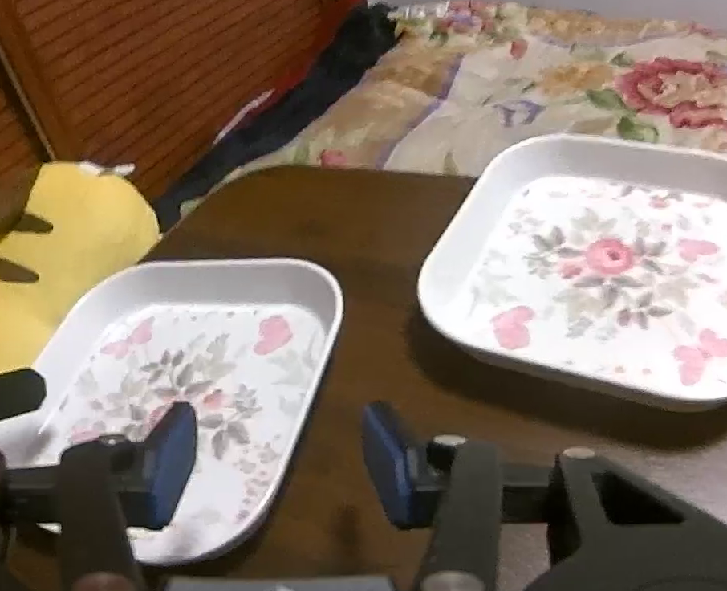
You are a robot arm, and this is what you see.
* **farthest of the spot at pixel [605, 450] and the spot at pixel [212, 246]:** spot at pixel [212, 246]
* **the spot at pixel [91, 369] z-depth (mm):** 256
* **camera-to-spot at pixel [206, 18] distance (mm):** 852
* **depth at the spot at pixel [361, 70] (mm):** 1010
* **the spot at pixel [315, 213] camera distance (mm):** 318
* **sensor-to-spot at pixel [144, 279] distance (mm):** 274
